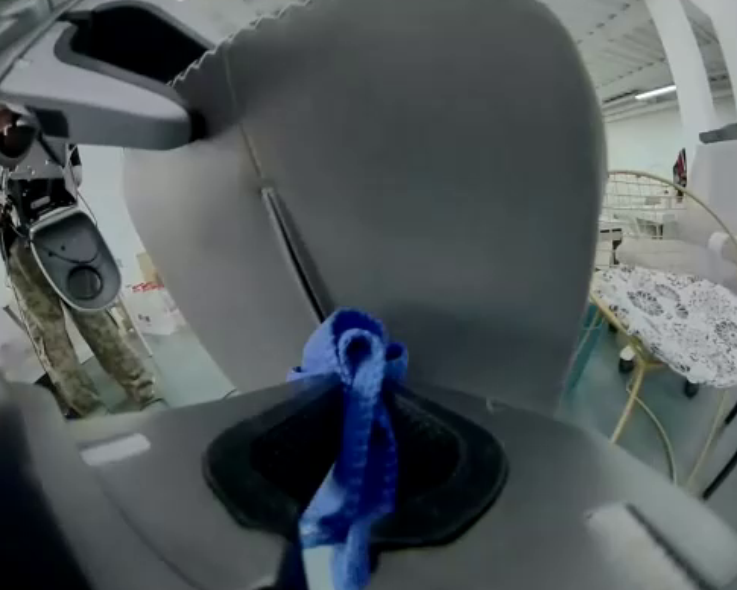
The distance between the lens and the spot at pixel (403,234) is 9.9 centimeters.
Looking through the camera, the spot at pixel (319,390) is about 9.0 centimeters away.
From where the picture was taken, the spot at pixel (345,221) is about 10.1 centimeters away.
